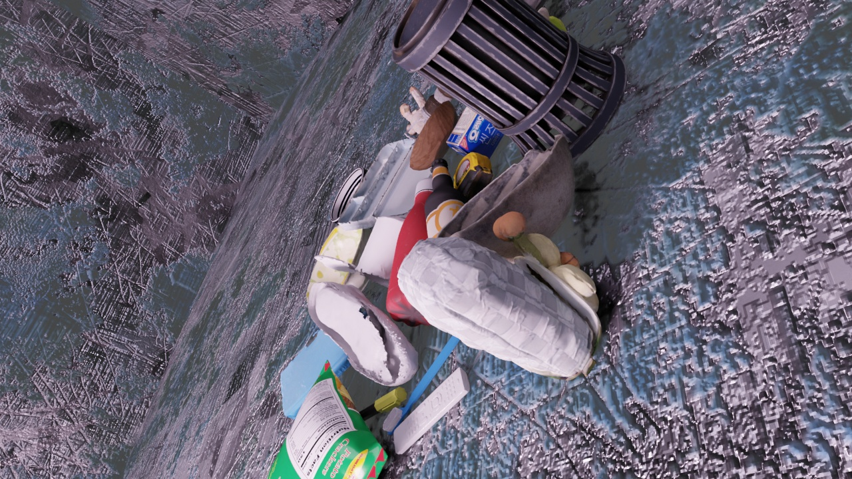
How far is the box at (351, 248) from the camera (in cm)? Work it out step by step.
Edges: (310, 285), (403, 217)
True size parallel to the image plane ≈ 17.7 cm
Apparent size = √((403 - 310)² + (285 - 217)²) = 115 px
Focal length ≈ 610 px
Depth = focal length × true size / apparent size = 610 × 17.7 / 115 = 93.9 cm
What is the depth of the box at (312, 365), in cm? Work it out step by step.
Edges: (342, 350), (283, 410)
True size parallel to the image plane ≈ 14.0 cm
Apparent size = √((342 - 283)² + (410 - 350)²) = 84 px
Depth = focal length × true size / apparent size = 610 × 14.0 / 84 = 101.7 cm
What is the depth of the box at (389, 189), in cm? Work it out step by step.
Edges: (412, 138), (358, 228)
True size parallel to the image plane ≈ 17.8 cm
Apparent size = √((412 - 358)² + (228 - 138)²) = 105 px
Depth = focal length × true size / apparent size = 610 × 17.8 / 105 = 103.4 cm
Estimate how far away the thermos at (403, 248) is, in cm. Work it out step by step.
Edges: (421, 180), (419, 325)
True size parallel to the image plane ≈ 20.2 cm
Apparent size = √((421 - 419)² + (325 - 180)²) = 145 px
Depth = focal length × true size / apparent size = 610 × 20.2 / 145 = 85.0 cm
